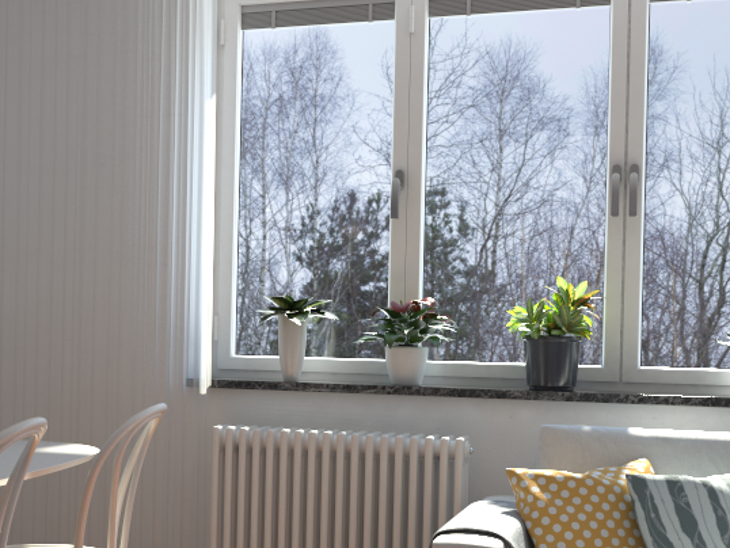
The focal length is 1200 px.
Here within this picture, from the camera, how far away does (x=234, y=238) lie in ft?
15.1

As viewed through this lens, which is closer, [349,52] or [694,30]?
[694,30]

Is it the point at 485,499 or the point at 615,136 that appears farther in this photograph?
the point at 615,136

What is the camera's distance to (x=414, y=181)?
4.43 m

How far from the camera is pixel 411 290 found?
4.41 m

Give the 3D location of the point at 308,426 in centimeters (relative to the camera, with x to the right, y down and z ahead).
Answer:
(-20, 54, 425)

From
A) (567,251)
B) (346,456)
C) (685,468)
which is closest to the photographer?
(685,468)

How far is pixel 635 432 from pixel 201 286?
158cm

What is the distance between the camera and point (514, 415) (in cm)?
409

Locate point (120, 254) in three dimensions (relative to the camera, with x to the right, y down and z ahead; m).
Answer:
(-0.90, -0.07, 4.37)

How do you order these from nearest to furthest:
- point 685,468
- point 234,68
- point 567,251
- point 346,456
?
point 685,468 → point 346,456 → point 567,251 → point 234,68

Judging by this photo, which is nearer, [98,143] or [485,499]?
[485,499]

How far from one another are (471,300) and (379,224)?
44 cm

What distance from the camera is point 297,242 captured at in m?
4.57

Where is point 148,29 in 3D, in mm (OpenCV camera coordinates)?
(-793, -897, 4406)

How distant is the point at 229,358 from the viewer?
4.56 metres

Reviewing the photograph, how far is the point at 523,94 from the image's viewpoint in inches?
173

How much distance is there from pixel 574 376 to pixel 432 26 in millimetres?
1384

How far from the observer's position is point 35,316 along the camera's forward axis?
4.44m

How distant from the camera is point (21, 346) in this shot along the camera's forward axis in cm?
446

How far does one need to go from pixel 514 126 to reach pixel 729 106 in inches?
27.9

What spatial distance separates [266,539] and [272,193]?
134 cm

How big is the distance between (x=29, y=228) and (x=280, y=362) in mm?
1092
